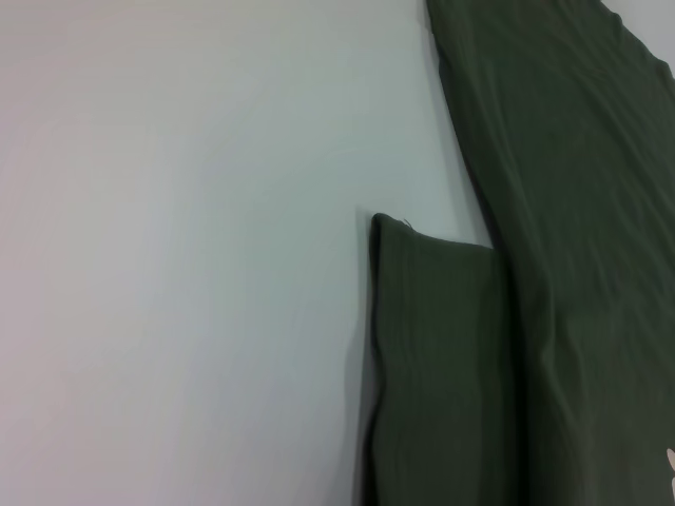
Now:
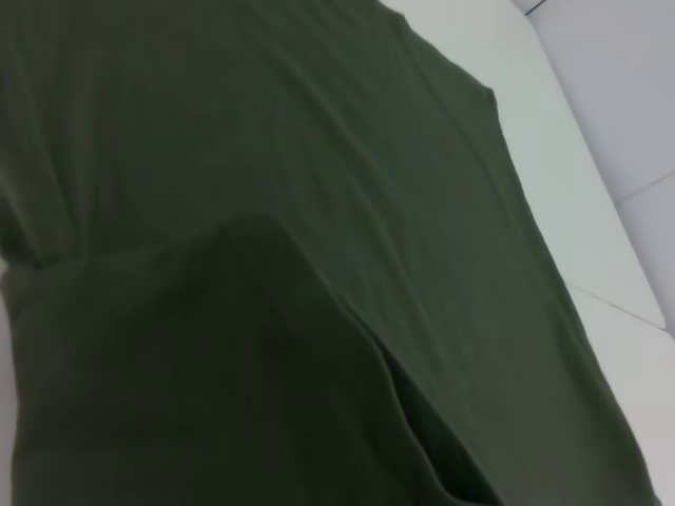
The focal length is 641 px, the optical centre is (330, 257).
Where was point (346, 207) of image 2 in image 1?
[645, 218]
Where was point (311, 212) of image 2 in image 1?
[624, 216]
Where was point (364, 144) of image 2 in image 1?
[651, 170]
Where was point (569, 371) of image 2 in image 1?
out of view
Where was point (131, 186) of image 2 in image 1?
[520, 173]
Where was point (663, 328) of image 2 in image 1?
out of view
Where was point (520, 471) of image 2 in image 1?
out of view
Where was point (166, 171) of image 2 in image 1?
[537, 166]
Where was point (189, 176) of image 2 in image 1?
[549, 173]
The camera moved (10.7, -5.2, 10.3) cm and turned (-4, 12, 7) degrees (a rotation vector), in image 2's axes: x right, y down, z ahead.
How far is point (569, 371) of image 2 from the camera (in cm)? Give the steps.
Same point in image 1: out of view, so can't triangulate
Depth: about 50.3 cm
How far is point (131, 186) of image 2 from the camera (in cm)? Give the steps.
Same point in image 1: (520, 173)
Lens distortion: small
With the camera's turn undone = (520, 173) rotated by (4, -12, -7) degrees = (368, 117)
Shift in x = 368 - 131 = 237 px
Pixels from centre = 368 - 330 = 38 px
Depth = (focal length * move right - pixels from centre * move ahead) / shift = (641 * 10.7 - 38 * 10.3) / 237 = (6858.7 - 391.4) / 237 = 6467.3 / 237 = 27.3 cm
